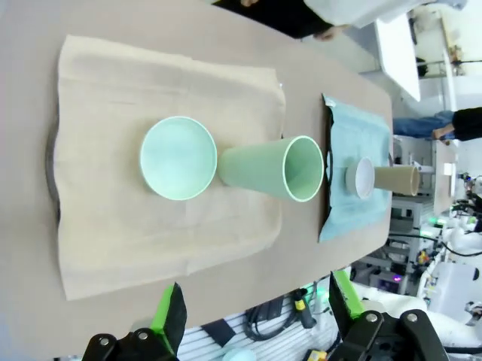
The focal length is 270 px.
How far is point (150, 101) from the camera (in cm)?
39.3
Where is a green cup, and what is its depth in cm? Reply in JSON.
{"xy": [283, 168], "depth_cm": 34.7}
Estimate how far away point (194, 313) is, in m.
0.501
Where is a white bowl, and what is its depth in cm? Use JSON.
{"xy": [360, 172], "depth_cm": 75.0}
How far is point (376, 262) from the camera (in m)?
2.414
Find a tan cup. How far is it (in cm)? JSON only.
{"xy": [399, 180], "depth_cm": 71.4}
